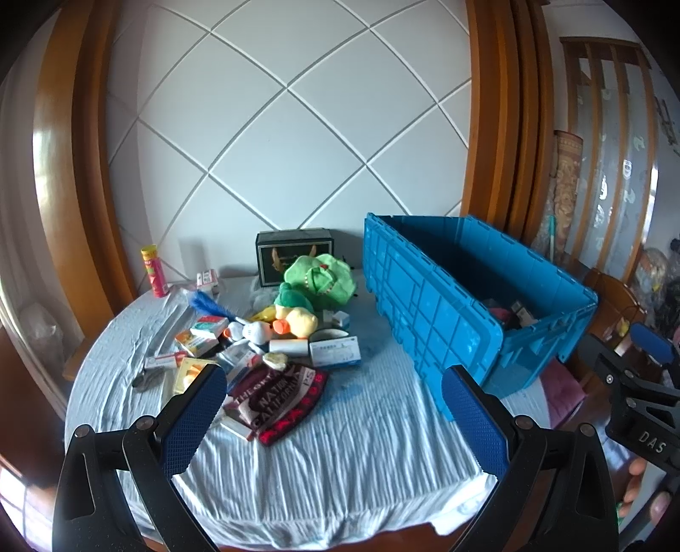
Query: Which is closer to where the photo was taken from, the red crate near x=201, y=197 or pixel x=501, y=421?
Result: red crate not found
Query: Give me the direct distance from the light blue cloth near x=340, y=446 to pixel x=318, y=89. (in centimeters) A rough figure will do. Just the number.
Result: 105
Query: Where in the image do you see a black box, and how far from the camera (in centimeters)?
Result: x=293, y=255, 90 cm
